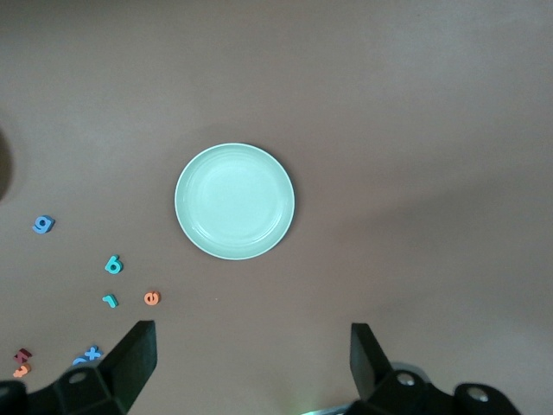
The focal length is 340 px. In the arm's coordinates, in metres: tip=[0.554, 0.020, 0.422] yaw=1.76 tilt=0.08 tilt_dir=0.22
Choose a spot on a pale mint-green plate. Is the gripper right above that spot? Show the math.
Pale mint-green plate: at (235, 192)
Where the gripper would land: (269, 196)
Offset right in the image ≈ -0.057 m
Offset up in the image ≈ 0.009 m
Image right, in the arm's axes = (cos(yaw), sin(yaw)) = (cos(1.76), sin(1.76)) = (-0.188, 0.982)
Image up, in the arm's axes = (-sin(yaw), cos(yaw)) = (-0.982, -0.188)
Move = offset right × image right + offset up × image up = -0.057 × (-0.188, 0.982) + 0.009 × (-0.982, -0.188) = (0.002, -0.058) m
Goal = tip + move = (0.554, 0.020) + (0.002, -0.058) = (0.556, -0.038) m
Length of the move = √(0.002² + (-0.058)²) = 0.058 m
Lined up (within 0.02 m)? 0.058 ≥ 0.02, so no
